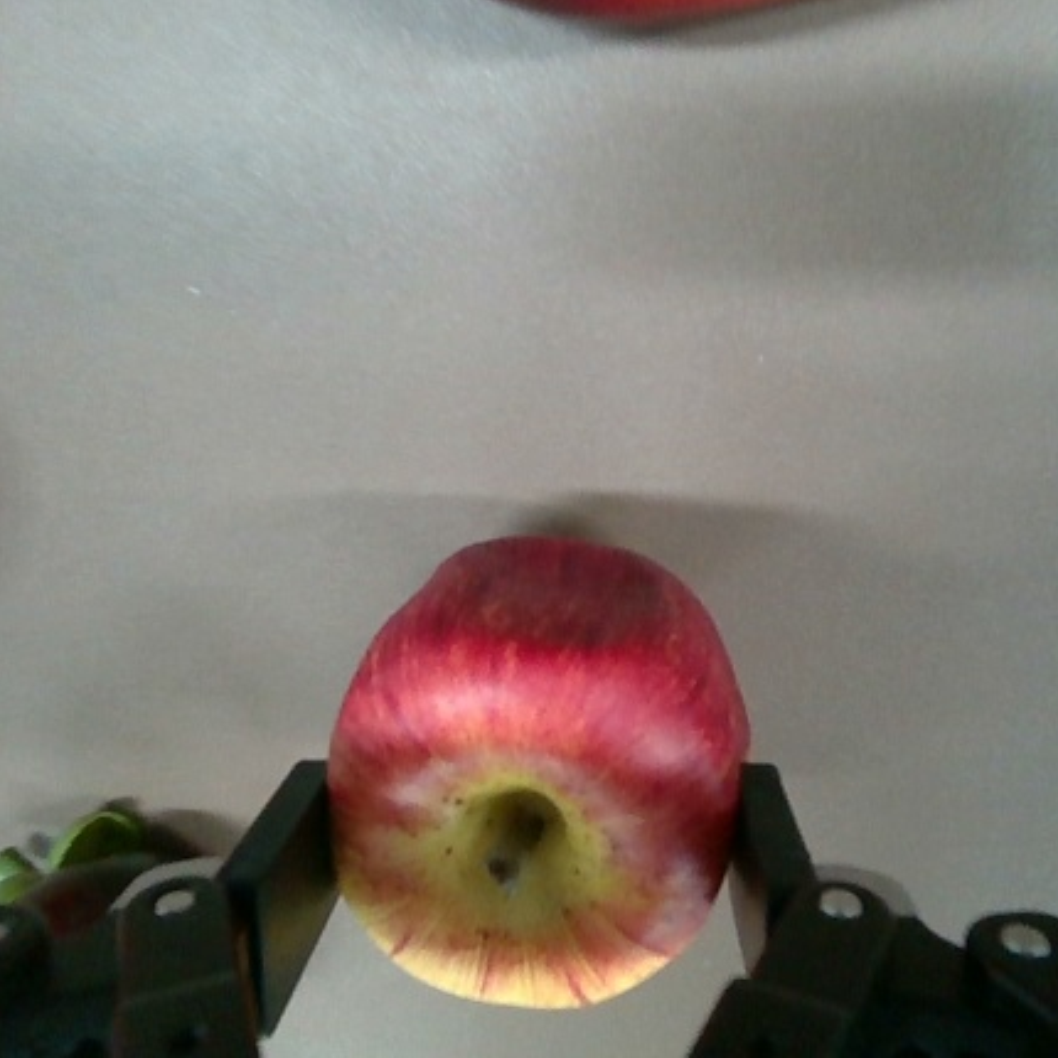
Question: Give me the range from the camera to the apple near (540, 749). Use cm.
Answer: 13.5 centimetres.

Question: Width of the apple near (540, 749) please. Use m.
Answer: 0.061 metres.

